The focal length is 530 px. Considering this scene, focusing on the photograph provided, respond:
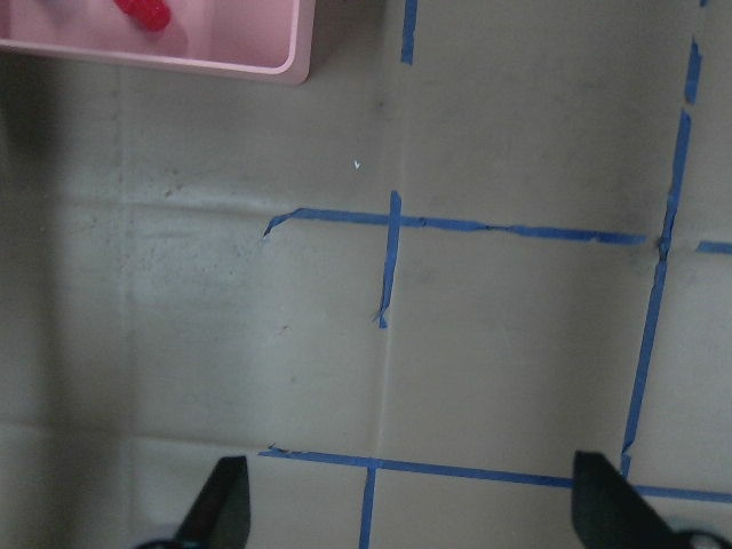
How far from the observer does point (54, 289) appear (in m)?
0.51

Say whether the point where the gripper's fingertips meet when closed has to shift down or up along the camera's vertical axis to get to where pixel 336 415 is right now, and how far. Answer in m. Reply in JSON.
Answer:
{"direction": "down", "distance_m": 0.079}

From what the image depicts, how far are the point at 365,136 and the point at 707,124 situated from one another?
0.29 metres

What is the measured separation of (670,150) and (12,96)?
58.3cm

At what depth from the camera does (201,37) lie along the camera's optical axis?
455 millimetres

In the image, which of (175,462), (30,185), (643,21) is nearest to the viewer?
(643,21)

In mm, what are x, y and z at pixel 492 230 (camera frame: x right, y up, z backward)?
(110, 39, -473)

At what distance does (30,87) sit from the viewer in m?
0.48

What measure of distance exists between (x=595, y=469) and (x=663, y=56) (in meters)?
0.42

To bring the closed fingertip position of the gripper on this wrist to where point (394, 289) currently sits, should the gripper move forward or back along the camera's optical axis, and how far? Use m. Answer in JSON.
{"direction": "forward", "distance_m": 0.328}

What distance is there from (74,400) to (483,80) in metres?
0.49

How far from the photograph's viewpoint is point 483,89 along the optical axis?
1.479ft

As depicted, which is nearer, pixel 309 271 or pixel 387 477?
pixel 309 271

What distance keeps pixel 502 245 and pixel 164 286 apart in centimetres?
31.6

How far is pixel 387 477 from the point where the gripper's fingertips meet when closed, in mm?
390

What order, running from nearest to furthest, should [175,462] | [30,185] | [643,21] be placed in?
[643,21] → [30,185] → [175,462]

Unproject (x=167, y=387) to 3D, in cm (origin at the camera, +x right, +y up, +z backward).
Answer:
(-19.7, -11.0, -52.1)

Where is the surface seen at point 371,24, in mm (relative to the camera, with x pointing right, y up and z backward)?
(2, 210, -447)

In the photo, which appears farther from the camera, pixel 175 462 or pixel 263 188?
pixel 175 462

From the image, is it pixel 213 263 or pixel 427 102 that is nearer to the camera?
pixel 427 102

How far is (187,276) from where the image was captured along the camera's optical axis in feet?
1.64

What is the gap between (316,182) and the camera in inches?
18.69

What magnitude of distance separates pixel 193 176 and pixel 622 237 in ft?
1.26

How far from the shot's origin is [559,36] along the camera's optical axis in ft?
1.44

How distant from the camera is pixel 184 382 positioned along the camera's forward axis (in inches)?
20.43

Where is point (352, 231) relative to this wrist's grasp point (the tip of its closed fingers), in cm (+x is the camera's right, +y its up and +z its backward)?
(-2.6, 9.6, -32.1)

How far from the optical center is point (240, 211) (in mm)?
484
